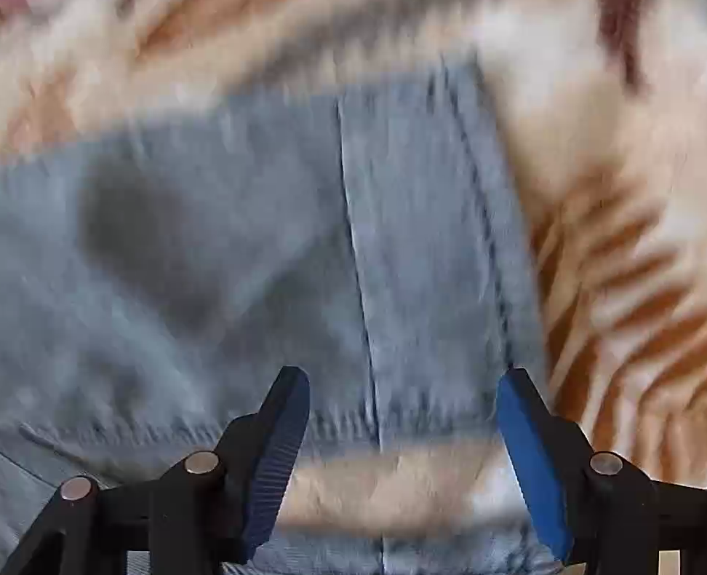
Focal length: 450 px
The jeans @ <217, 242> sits 0.201 m from the camera.
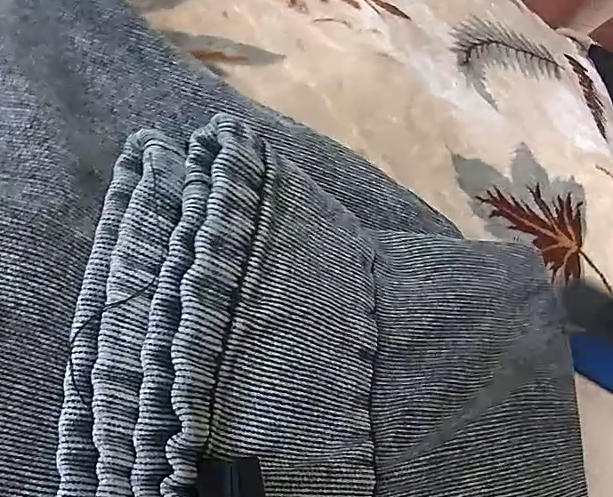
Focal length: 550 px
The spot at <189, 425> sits 0.105 m from the camera.
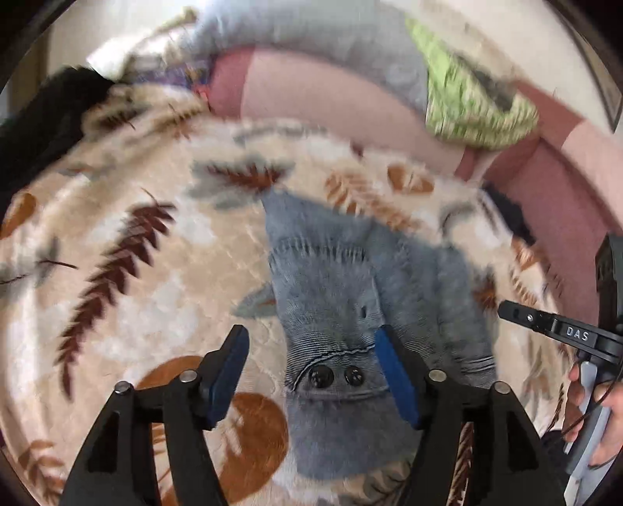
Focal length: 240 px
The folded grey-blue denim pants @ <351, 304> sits 0.169 m from the camera.
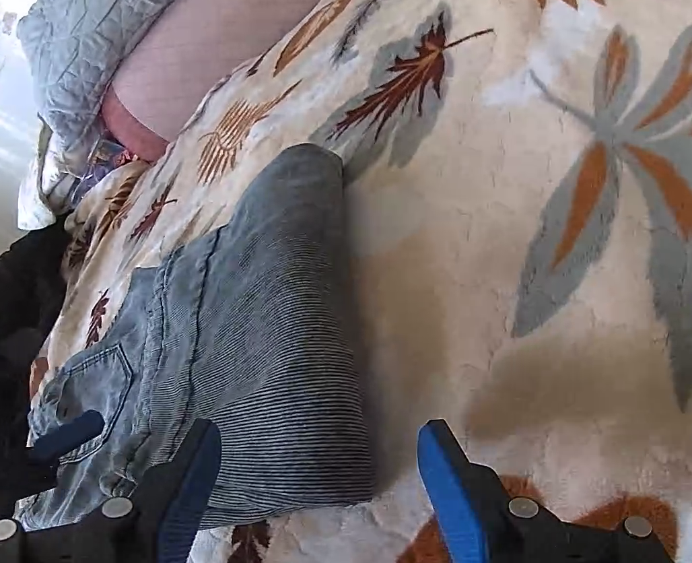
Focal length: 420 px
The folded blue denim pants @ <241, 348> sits 0.177 m from the camera.
